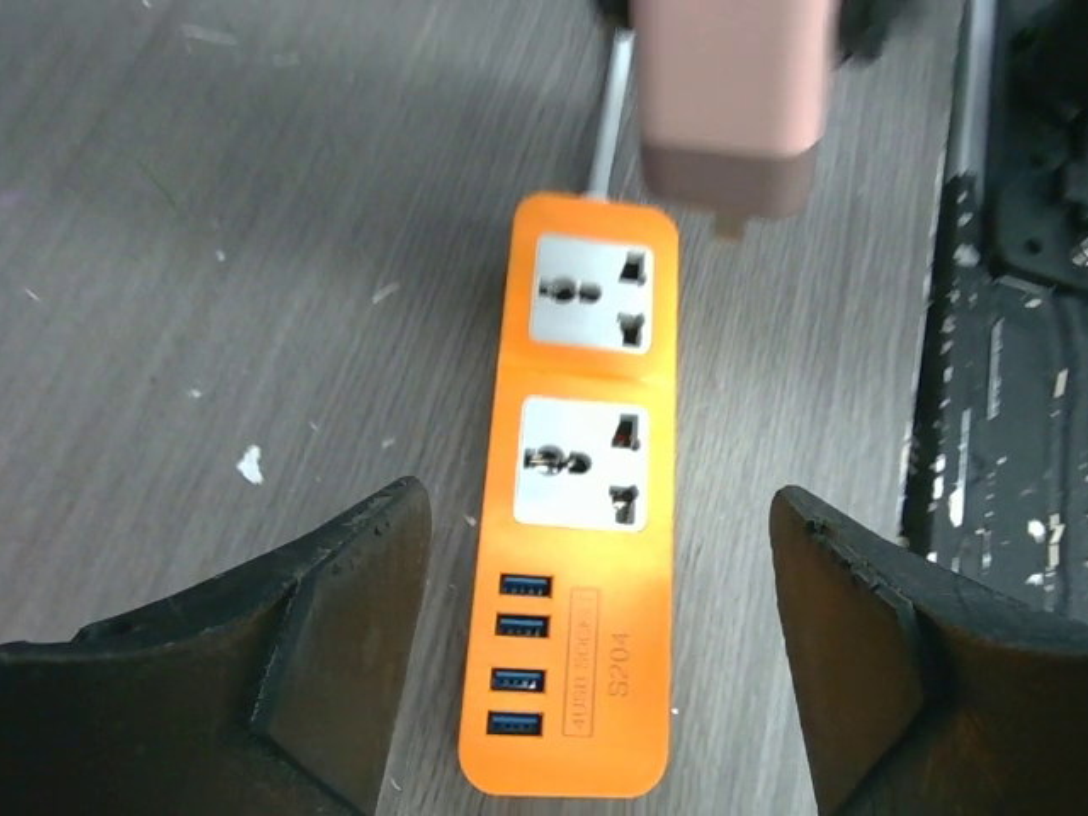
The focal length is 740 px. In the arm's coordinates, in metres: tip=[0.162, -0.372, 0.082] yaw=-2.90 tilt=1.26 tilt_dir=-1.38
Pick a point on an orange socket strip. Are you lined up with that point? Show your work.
Orange socket strip: at (566, 662)
Spot straight below the gripper: (578, 539)
Error right in the image ≈ -0.002 m
Error up in the image ≈ -0.029 m
Image right, in the arm's axes = (cos(yaw), sin(yaw)) = (cos(-2.90), sin(-2.90)) = (-0.971, -0.239)
Image up, in the arm's axes = (-sin(yaw), cos(yaw)) = (0.239, -0.971)
Move = error right * image right + error up * image up = -0.002 * (-0.971, -0.239) + (-0.029) * (0.239, -0.971) = (-0.005, 0.029) m
Target = tip + move = (0.162, -0.372) + (-0.005, 0.029) = (0.157, -0.343) m
Distance to move = sqrt((-0.005)^2 + 0.029^2) = 0.029 m
Lined up (within 0.02 m)? 0.029 >= 0.02, so no
